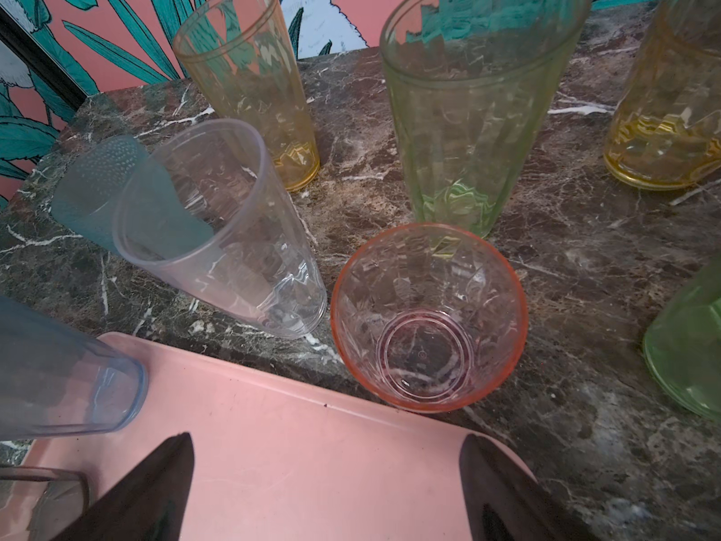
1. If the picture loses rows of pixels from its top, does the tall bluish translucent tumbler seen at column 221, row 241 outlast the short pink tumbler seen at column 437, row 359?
no
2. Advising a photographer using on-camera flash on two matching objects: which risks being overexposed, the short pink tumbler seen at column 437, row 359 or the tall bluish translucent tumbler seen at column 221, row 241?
the tall bluish translucent tumbler
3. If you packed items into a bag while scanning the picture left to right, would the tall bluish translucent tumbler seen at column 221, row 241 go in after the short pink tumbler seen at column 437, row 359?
no
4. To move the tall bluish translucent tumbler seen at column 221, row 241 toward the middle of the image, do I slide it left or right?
right
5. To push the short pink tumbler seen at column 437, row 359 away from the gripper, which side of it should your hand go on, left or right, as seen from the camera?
left
